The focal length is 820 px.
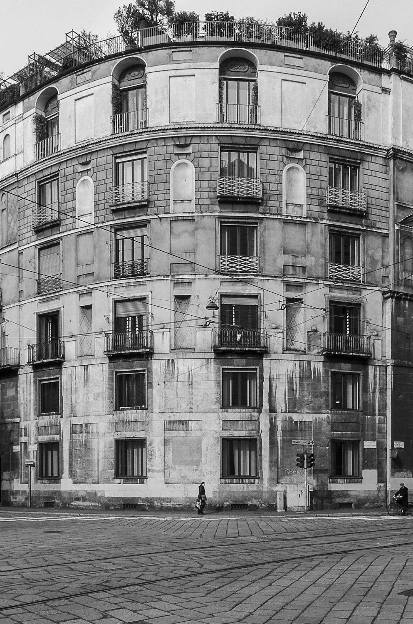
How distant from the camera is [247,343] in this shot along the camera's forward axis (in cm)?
3576

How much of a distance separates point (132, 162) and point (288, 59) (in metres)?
8.53

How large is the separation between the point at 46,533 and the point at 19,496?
21265 mm

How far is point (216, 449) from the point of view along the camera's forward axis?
35.1 metres

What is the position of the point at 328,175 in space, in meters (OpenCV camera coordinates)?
(5.59, -6.27, 37.81)

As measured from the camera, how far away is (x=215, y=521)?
2492 cm

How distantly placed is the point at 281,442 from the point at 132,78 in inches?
704

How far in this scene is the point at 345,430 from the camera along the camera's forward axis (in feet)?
121

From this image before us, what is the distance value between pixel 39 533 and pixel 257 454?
17.5 meters

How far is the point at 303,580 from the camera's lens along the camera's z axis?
36.6 ft

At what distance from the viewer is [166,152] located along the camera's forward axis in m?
36.2

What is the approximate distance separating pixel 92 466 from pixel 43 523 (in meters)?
12.3

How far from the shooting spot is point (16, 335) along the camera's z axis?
1611 inches

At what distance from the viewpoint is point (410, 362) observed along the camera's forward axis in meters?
39.0

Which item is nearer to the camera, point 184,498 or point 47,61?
point 184,498

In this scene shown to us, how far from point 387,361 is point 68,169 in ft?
57.4

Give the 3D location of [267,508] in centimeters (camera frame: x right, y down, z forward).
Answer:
(254, 824, 3493)

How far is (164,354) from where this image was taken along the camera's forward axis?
35.6 meters

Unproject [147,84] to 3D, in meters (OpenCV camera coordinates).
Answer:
(-2.66, -10.34, 36.73)
